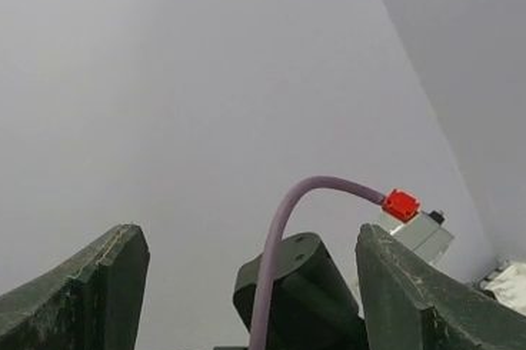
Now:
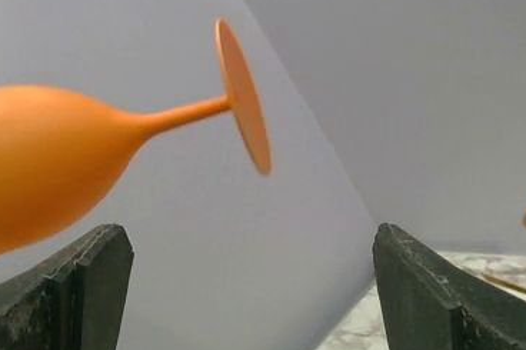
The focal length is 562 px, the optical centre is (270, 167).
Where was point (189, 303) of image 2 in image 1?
hidden
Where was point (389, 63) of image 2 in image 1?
[525, 66]
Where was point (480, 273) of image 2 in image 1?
out of view
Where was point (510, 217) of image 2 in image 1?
out of view
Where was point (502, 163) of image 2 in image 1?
out of view
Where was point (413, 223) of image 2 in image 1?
out of view
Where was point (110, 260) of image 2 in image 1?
on the gripper
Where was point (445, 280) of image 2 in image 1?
on the gripper
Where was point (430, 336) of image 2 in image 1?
on the gripper
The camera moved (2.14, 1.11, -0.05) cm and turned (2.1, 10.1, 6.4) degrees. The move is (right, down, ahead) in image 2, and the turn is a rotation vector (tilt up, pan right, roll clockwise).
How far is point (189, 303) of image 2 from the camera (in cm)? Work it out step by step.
In image 1: hidden, so can't triangulate
Depth by eye ≈ 87.1 cm
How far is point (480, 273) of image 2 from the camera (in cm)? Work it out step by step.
In image 1: out of view, so can't triangulate
Depth by eye ≈ 88.8 cm
